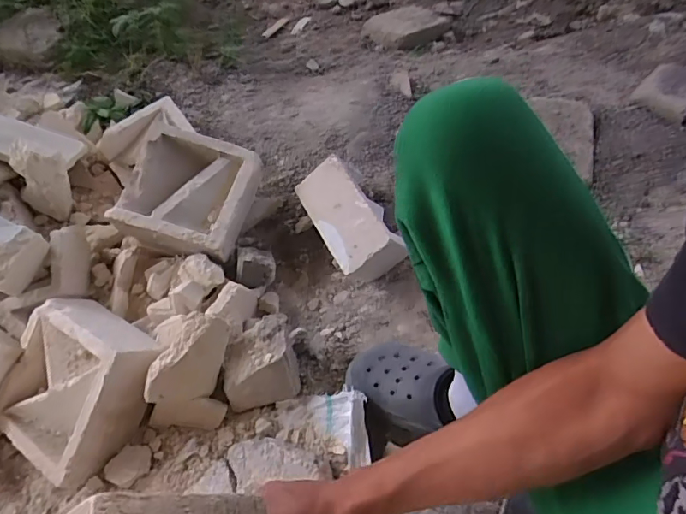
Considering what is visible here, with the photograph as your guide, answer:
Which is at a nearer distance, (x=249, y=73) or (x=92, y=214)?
(x=92, y=214)

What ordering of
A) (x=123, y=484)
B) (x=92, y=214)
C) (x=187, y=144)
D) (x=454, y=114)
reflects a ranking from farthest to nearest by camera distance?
(x=92, y=214) → (x=187, y=144) → (x=123, y=484) → (x=454, y=114)

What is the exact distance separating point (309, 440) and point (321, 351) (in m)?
0.134

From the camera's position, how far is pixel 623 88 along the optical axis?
36.86 inches

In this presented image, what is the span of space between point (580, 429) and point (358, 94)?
865mm

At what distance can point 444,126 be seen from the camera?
36.2cm

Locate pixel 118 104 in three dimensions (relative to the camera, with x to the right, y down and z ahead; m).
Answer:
(-0.515, -0.351, 1.076)

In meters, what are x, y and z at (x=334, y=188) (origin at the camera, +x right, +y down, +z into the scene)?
(-0.015, -0.120, 0.819)

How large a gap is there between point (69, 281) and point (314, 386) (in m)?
0.449

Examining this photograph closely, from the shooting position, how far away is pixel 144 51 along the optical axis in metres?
1.152

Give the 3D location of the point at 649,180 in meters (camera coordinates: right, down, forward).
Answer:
(0.534, -0.135, 0.813)

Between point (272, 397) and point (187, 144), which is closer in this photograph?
point (272, 397)

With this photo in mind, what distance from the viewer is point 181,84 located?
1085mm

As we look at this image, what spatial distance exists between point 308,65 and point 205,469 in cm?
101.2

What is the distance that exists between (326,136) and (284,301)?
0.355 metres

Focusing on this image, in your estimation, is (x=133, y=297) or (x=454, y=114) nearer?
(x=454, y=114)

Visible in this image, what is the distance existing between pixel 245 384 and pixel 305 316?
170 mm

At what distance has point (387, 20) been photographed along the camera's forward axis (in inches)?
55.07

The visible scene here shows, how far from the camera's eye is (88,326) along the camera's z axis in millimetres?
713

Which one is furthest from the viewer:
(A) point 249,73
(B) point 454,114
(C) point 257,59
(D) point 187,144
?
(C) point 257,59

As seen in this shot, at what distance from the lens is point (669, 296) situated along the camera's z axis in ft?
0.999

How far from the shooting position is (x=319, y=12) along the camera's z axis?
154.9cm

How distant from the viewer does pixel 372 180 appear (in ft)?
3.053
